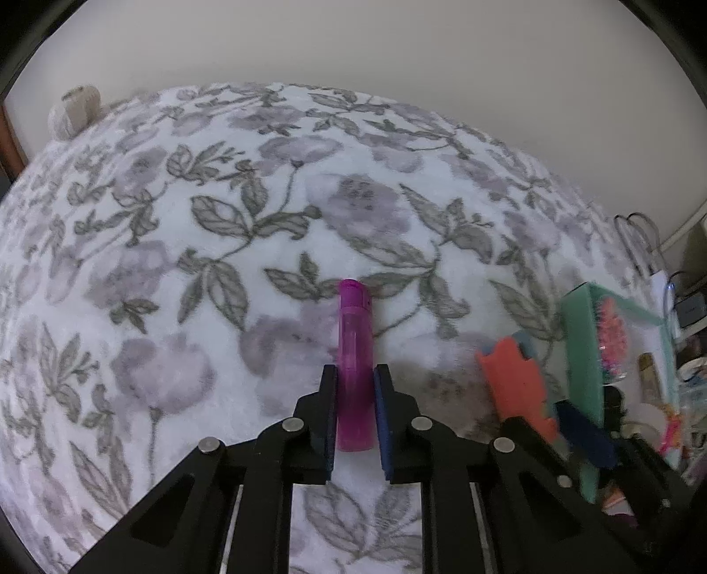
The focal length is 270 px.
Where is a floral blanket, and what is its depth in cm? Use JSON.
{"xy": [176, 265], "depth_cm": 14.1}
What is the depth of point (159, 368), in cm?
11.6
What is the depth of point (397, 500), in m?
0.108
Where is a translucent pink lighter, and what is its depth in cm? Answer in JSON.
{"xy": [353, 326], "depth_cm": 12.6}
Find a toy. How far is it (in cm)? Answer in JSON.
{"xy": [515, 383], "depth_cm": 11.8}
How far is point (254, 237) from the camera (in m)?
0.155
